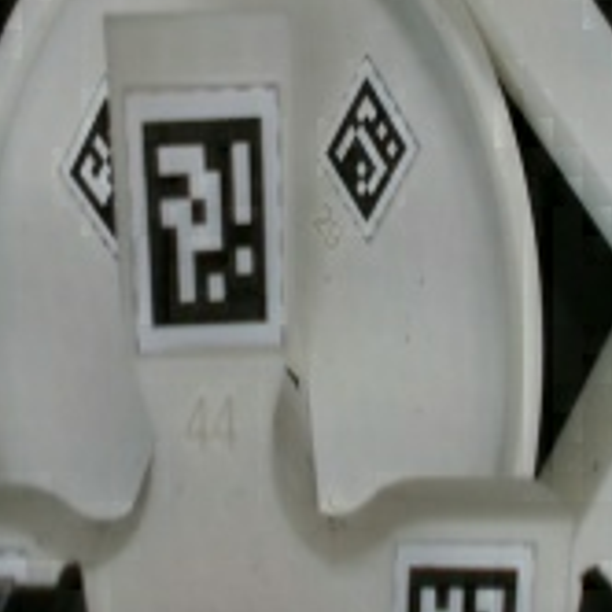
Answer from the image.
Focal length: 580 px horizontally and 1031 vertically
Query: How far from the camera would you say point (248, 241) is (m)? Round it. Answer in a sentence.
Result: Along the camera's viewing axis, point (248, 241) is 0.10m out.
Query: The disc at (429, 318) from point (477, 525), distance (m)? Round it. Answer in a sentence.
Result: The Euclidean distance from the disc at (429, 318) to point (477, 525) measures 0.11m.
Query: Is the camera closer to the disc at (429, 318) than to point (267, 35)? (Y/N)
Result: N.
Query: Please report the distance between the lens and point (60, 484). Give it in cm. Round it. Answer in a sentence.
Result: The z-distance from the camera to point (60, 484) is 21cm.
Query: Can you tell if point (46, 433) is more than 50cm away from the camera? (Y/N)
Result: N.
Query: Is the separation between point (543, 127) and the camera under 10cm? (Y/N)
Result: N.
